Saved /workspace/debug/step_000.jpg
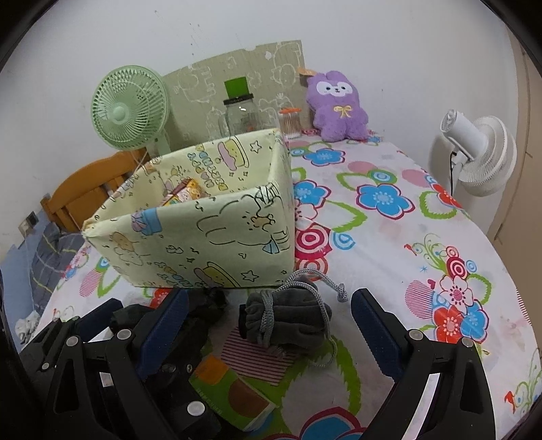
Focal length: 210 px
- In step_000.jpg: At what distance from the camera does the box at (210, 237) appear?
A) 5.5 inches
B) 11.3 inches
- A
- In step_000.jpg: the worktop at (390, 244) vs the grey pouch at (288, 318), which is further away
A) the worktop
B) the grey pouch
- A
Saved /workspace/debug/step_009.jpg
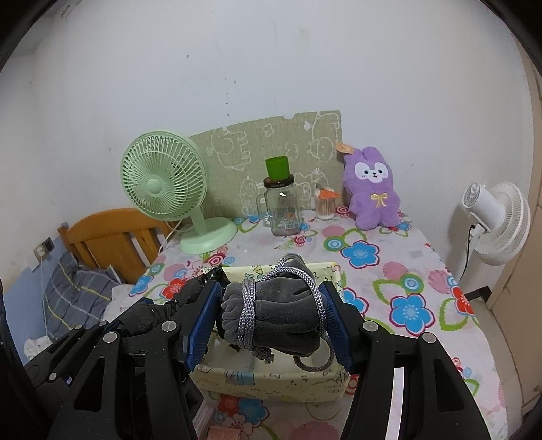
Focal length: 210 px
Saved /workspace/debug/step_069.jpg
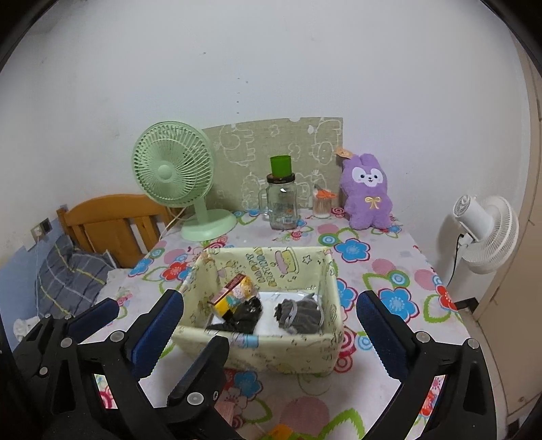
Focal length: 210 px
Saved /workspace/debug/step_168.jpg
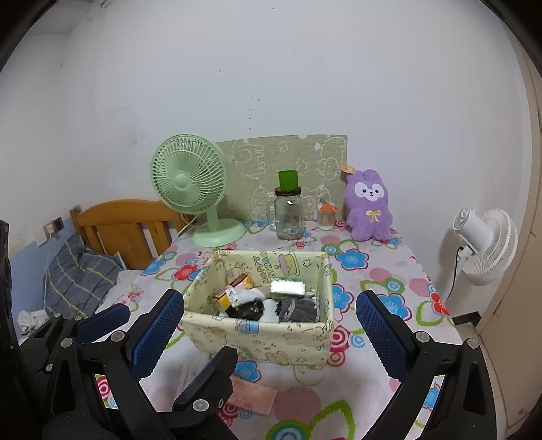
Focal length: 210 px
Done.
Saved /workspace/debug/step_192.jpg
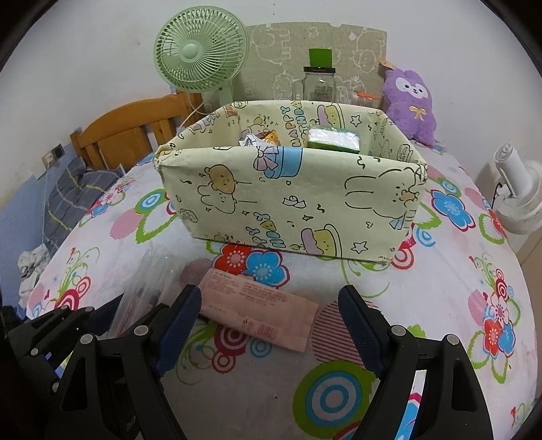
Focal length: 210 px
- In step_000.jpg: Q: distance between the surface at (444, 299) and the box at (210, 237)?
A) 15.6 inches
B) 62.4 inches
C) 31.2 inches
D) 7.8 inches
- D
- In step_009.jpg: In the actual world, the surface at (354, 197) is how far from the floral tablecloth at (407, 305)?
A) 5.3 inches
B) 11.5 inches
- B
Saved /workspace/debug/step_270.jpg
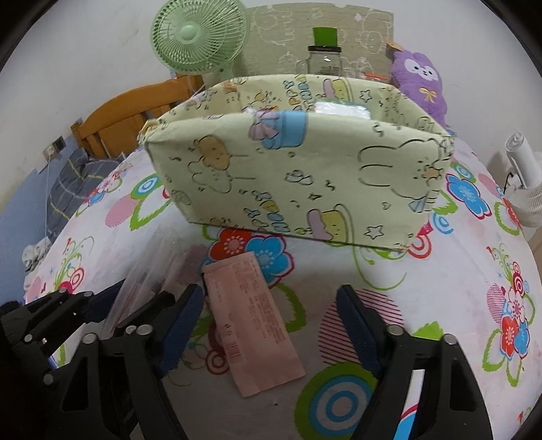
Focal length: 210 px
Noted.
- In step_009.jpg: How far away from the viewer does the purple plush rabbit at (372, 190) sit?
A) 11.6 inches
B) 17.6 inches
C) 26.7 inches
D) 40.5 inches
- B
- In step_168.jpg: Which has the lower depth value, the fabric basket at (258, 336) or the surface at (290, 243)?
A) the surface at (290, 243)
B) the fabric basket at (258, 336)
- B
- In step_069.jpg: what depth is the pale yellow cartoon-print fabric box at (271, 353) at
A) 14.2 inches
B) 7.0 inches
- B
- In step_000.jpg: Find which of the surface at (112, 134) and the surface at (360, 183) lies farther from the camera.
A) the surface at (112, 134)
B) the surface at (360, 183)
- A
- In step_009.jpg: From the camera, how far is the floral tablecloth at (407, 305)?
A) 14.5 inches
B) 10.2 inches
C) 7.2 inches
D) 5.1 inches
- B
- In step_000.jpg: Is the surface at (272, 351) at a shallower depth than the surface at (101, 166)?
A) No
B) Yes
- B
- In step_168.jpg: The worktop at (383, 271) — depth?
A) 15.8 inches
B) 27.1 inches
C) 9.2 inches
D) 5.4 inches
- A
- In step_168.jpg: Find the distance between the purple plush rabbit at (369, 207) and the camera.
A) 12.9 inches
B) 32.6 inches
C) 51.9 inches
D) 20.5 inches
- D
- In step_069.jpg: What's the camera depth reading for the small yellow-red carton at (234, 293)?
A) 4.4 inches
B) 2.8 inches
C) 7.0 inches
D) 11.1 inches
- D
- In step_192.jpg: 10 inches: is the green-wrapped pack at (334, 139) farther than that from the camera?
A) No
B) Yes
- A
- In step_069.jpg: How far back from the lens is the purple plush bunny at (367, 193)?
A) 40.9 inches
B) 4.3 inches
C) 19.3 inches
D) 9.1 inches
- C
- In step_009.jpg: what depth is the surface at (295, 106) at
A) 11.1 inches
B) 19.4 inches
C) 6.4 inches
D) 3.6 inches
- B
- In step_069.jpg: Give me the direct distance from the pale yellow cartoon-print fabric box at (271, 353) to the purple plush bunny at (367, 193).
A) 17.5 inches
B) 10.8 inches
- A
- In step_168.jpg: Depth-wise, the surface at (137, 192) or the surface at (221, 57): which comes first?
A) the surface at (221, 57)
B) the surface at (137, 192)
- A
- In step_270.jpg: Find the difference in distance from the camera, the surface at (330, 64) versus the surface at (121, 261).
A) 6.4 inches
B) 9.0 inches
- A
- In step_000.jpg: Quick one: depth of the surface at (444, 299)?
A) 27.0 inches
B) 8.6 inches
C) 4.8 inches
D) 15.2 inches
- C
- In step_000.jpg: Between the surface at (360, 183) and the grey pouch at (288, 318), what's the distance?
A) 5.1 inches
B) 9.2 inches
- B
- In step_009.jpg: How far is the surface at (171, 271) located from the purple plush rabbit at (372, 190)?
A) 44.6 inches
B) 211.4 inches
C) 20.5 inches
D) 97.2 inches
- C
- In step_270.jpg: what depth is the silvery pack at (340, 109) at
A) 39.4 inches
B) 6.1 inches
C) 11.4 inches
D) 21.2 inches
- B
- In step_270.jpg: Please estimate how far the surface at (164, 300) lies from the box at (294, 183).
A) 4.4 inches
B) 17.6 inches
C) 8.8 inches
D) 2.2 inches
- A
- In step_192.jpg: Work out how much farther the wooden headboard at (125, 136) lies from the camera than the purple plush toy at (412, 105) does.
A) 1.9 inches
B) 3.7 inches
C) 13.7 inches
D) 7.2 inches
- C
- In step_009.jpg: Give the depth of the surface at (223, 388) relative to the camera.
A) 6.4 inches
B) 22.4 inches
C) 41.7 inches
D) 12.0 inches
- A
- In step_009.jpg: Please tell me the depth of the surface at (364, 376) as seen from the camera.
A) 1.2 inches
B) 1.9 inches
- B
